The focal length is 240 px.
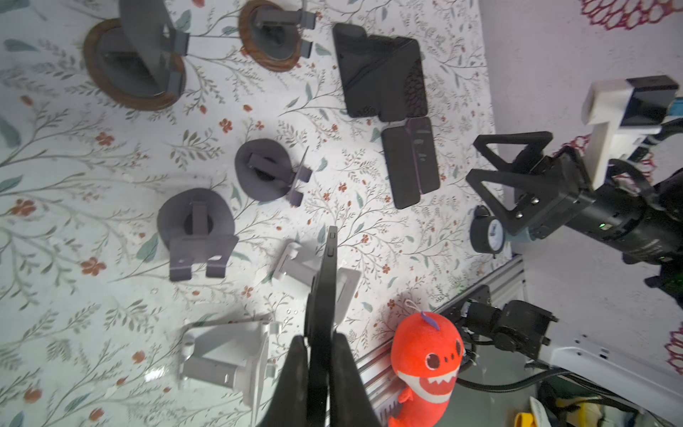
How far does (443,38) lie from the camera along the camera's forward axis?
0.56 m

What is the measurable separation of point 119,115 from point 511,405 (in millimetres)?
1028

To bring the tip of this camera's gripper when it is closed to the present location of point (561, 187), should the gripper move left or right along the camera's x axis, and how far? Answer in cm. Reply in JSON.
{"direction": "right", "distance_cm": 22.6}

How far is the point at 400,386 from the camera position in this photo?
17.88 inches

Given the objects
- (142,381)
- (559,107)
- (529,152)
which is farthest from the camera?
(559,107)

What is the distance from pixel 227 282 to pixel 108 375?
0.464ft

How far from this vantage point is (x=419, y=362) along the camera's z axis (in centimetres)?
37.5

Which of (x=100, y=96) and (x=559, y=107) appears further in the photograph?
(x=559, y=107)

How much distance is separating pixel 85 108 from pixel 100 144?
0.120 feet

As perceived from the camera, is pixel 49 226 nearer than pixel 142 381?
Yes

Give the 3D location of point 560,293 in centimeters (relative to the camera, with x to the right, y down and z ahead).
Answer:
(66.6, 21.1, 66.1)

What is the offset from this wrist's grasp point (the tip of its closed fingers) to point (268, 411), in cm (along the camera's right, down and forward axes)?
(-1.2, -0.5, -3.5)

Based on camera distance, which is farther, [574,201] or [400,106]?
[400,106]

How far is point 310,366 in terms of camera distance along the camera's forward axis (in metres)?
0.08

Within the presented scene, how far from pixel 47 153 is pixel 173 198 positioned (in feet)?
0.37

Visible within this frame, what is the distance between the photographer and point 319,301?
89mm

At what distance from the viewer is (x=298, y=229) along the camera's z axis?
14.32 inches

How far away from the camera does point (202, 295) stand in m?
0.30

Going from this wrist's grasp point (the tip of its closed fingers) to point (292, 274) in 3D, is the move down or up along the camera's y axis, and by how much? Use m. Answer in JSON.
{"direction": "down", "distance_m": 0.028}

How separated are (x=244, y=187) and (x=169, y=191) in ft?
0.28

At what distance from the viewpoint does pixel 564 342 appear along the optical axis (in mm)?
397

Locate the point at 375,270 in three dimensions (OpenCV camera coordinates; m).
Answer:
(0.100, 0.101, 0.435)

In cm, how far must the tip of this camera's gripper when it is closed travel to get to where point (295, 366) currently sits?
2.3

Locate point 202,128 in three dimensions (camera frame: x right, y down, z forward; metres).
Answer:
(-0.150, -0.099, 0.305)

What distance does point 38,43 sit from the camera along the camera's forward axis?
0.766 ft

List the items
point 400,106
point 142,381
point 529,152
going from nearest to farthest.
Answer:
point 142,381 < point 529,152 < point 400,106

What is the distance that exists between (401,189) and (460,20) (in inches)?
18.56
